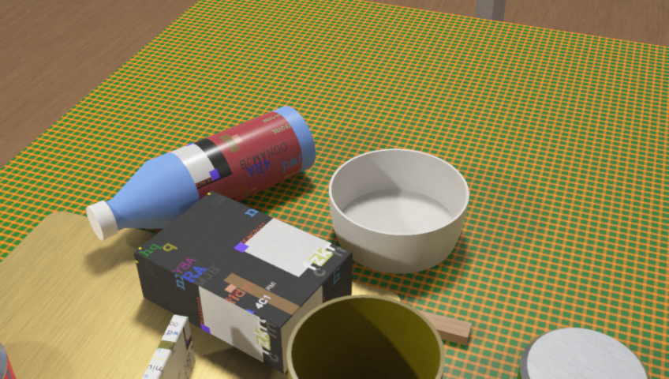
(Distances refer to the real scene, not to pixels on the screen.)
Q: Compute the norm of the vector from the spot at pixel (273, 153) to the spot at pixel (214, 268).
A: 15.1 cm.
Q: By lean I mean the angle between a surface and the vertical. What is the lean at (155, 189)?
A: 47 deg.
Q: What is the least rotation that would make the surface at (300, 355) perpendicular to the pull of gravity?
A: 89 deg.
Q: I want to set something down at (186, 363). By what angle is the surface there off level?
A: 90 deg.
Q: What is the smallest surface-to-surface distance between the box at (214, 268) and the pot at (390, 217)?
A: 3.0 cm.
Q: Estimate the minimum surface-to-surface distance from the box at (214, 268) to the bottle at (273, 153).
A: 0.9 cm.
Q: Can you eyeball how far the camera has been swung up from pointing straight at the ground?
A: 52 deg.
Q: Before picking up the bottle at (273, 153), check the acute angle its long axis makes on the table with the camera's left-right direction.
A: 38 deg.
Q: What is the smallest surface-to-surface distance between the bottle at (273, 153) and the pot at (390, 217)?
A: 4.4 cm.
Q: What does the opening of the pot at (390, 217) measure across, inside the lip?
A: 11.2 cm.
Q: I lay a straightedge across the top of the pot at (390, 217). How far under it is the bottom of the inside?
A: 4.1 cm.
